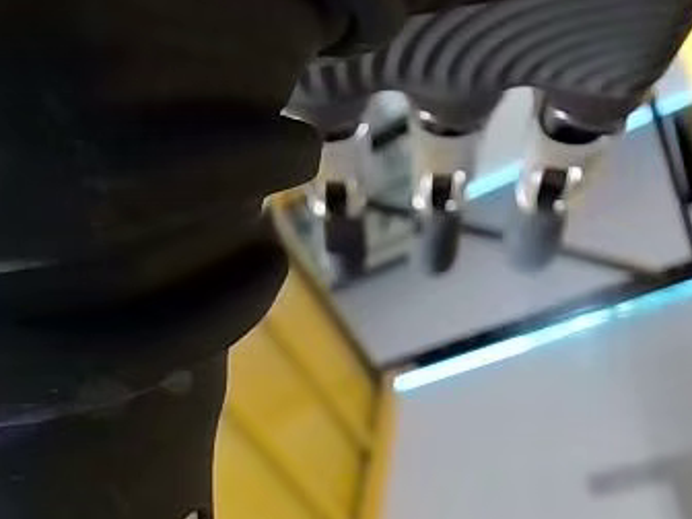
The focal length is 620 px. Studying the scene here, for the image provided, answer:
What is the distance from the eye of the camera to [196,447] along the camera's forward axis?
69 millimetres

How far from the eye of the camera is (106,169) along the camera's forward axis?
0.05 m

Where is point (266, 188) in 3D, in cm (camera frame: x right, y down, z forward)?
(-0.8, -0.7, 6.9)

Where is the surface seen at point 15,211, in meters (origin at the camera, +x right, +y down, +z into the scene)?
(-0.024, -0.003, 0.047)

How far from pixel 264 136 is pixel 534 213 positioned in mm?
127

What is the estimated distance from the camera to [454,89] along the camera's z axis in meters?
0.12

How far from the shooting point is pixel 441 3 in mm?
89

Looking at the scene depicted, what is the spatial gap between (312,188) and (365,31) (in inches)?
3.89

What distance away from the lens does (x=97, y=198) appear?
50 millimetres

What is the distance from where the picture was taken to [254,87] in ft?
0.20

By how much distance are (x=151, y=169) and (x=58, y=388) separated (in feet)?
0.06

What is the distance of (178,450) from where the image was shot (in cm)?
6.6

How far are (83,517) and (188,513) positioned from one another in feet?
0.04

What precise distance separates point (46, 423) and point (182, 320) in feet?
0.05

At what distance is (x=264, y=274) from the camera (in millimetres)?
70

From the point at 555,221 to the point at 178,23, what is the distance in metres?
0.15

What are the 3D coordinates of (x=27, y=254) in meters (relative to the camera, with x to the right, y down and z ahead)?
(-0.024, 0.000, 0.048)

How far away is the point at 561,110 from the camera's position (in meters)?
0.13
